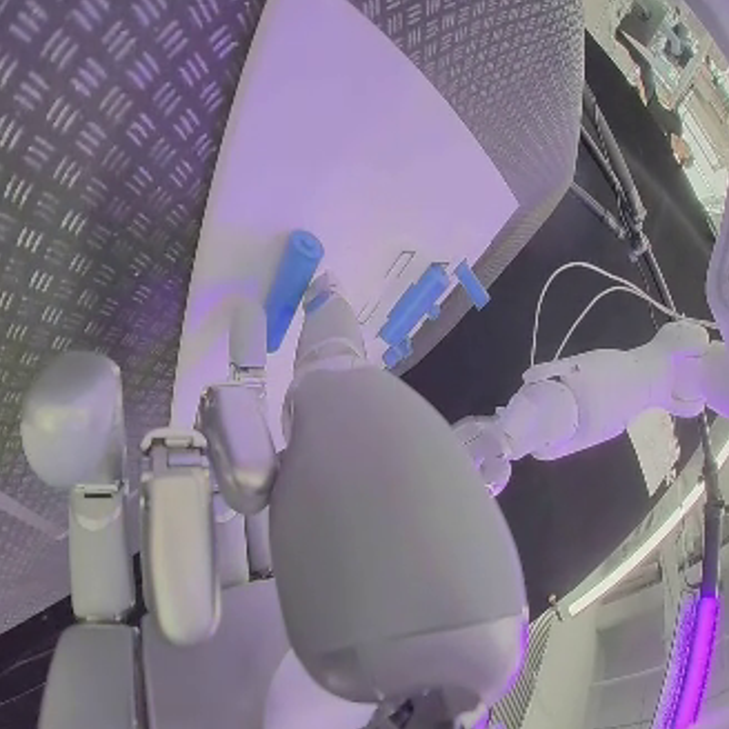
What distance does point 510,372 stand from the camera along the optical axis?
835mm

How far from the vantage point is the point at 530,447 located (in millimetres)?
392

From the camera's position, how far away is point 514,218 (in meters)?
0.392

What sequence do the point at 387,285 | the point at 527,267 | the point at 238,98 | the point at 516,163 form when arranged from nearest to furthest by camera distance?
the point at 238,98 < the point at 387,285 < the point at 516,163 < the point at 527,267

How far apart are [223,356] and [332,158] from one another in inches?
3.57

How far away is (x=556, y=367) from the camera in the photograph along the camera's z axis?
422 mm

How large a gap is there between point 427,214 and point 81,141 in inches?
7.19

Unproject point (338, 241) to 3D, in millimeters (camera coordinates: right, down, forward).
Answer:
(-11, -48, 143)

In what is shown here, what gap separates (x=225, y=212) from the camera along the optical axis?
85mm

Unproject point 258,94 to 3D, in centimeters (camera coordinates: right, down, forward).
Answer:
(-2.5, -5.9, 6.6)

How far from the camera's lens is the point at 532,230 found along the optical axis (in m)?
0.599

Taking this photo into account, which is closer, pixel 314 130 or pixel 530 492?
pixel 314 130

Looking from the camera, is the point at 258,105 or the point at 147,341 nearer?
the point at 258,105

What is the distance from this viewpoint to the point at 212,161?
7.3 centimetres

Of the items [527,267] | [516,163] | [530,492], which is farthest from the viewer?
[530,492]

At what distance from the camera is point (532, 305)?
29.86 inches

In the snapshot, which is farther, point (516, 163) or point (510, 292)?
point (510, 292)

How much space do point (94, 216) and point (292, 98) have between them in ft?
0.199

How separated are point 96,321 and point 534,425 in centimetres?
45.5

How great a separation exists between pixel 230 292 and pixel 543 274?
817 millimetres

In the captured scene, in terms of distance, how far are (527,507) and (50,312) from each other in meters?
1.269

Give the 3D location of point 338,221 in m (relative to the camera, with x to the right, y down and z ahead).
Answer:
(-0.010, -0.052, 0.131)

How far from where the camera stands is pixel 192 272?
0.314 ft
